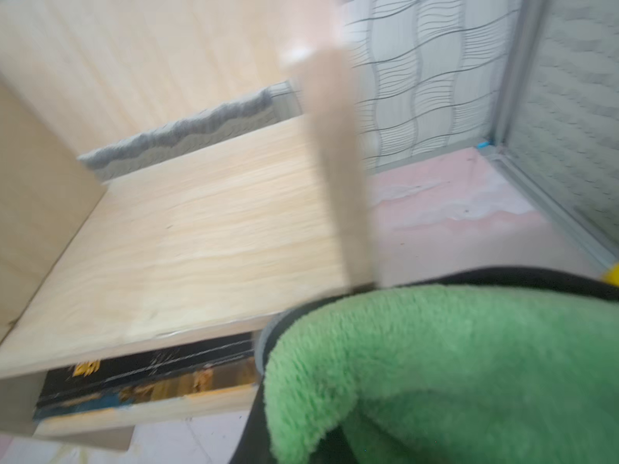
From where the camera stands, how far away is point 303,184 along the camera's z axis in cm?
15.0

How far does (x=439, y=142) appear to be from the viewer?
0.543 meters

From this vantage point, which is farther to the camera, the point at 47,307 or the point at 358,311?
the point at 47,307

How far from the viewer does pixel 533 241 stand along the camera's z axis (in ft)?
1.210

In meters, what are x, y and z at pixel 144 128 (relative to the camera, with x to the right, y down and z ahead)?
(-0.129, -0.076, 0.192)

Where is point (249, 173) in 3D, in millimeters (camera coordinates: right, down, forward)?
(-41, -36, 170)

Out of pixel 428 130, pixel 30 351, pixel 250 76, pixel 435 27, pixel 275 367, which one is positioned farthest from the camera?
pixel 428 130

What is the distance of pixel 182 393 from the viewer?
210 millimetres

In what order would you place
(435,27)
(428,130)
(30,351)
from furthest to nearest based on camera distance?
(428,130) > (435,27) > (30,351)

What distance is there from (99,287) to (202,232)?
64 mm

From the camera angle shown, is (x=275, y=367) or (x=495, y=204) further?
(x=495, y=204)

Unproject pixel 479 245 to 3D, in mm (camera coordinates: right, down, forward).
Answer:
(234, 17, 382)

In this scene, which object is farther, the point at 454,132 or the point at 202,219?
the point at 454,132

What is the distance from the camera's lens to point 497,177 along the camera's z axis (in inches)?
17.75

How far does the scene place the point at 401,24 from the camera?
397 millimetres

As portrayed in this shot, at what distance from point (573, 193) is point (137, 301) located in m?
0.591

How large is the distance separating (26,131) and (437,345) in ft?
0.869

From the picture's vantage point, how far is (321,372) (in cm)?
6.8

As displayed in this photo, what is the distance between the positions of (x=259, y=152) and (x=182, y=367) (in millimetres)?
178

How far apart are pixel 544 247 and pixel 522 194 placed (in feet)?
0.323

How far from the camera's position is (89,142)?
0.192 meters

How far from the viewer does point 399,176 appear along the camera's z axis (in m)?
0.506

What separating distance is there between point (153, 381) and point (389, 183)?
45.1 centimetres
